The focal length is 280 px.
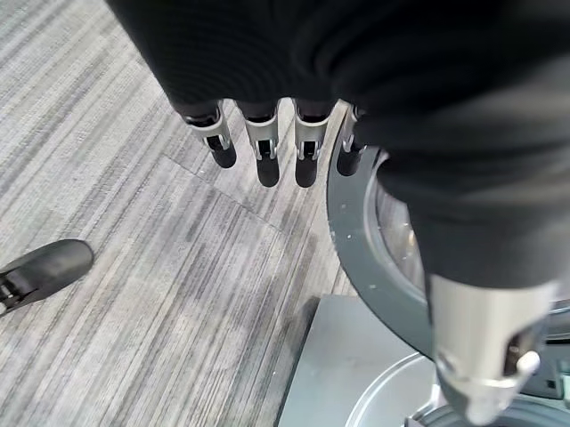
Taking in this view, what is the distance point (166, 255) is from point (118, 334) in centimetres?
14.0

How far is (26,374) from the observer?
1.234 ft

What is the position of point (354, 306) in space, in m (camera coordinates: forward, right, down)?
(0.562, 0.129, 0.157)

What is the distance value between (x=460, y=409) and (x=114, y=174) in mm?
528

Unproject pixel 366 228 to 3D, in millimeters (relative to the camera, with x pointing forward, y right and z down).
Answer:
(409, 112, -1)

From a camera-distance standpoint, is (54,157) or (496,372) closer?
(496,372)

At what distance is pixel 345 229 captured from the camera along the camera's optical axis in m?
0.45

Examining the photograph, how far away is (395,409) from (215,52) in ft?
1.69

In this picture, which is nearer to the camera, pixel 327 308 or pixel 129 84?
pixel 129 84

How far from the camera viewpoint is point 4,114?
0.39 m

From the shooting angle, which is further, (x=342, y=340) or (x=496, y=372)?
(x=342, y=340)

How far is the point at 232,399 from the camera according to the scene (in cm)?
53.9

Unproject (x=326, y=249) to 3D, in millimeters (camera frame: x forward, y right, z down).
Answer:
(737, 96, 55)

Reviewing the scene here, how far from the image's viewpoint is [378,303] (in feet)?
1.40

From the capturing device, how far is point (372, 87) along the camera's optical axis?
5.0 cm

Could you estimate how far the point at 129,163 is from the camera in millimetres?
476

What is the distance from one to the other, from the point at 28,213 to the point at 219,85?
1.581 feet

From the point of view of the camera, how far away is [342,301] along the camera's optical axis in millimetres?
589

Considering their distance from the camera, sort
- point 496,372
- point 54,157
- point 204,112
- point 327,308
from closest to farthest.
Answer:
point 496,372
point 204,112
point 54,157
point 327,308

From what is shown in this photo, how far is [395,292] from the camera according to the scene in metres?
0.40

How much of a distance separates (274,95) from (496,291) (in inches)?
2.68

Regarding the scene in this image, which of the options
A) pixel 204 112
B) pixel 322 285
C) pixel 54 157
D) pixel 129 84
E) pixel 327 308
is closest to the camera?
pixel 204 112

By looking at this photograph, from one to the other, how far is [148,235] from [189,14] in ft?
1.59
